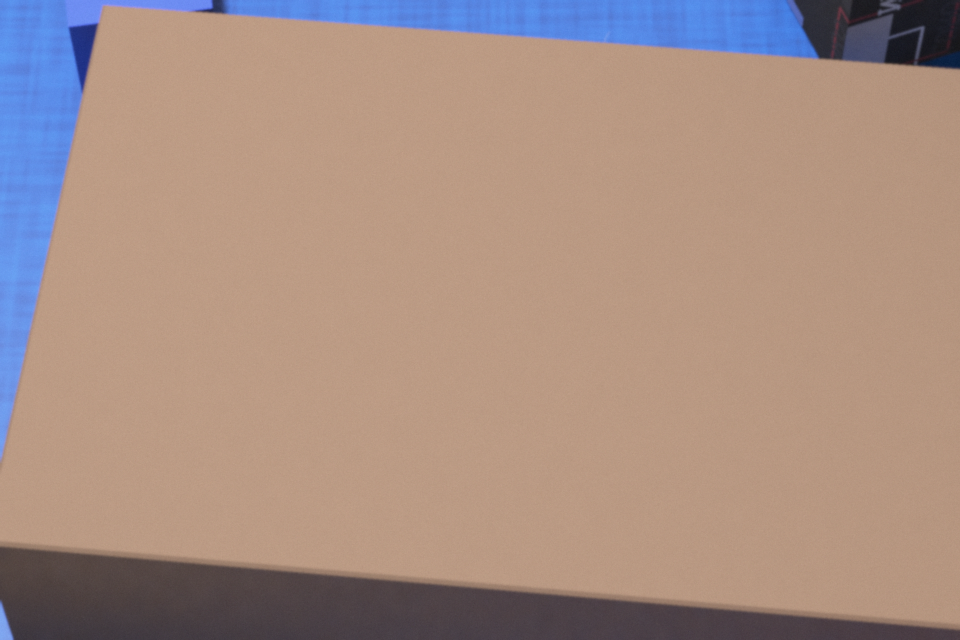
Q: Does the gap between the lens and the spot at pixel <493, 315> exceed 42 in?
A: No
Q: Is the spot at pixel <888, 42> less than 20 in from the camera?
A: No
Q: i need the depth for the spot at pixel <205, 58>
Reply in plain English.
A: I'd estimate 25.2 in.
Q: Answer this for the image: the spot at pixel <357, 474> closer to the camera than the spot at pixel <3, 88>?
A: Yes
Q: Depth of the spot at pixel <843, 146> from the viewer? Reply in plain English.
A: It's 24.6 in away.
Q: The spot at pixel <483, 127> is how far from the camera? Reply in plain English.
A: Its depth is about 24.8 in.
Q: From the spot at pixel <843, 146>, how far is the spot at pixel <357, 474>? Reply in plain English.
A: About 5.4 in, straight-line.
